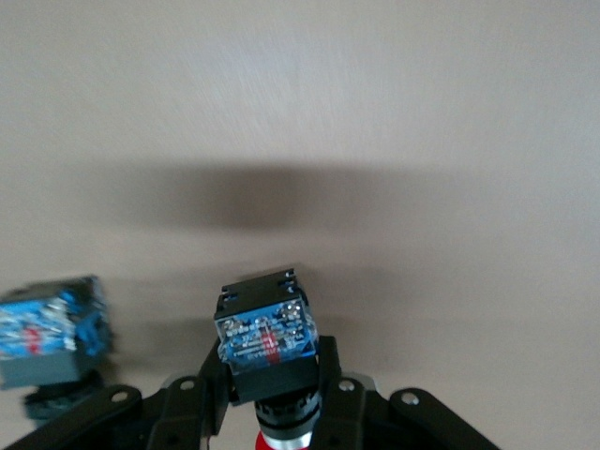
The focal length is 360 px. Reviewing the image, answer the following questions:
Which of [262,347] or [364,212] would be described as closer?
[262,347]

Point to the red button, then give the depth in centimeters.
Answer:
(267, 337), 13.3 centimeters

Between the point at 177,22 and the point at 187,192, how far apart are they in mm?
71

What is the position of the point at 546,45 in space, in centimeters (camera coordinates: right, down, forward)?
(10.7, -8.0, 15.8)

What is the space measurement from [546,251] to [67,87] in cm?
23.5

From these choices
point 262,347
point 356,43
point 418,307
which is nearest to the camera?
point 262,347

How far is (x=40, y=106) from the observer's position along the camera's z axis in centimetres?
15.4

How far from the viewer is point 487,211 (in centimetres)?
17.4

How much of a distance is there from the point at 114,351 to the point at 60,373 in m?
0.032

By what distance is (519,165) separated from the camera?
0.556ft

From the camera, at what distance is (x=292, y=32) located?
15.2 cm

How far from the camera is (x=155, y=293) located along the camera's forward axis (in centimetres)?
17.6

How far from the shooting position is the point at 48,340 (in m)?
0.147

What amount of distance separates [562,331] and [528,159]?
9.5 centimetres

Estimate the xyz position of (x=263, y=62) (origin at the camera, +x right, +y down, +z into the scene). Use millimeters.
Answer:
(-16, -70, 154)

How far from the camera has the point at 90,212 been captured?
0.165 meters

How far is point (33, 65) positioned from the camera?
0.494 feet

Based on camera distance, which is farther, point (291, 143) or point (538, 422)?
point (538, 422)
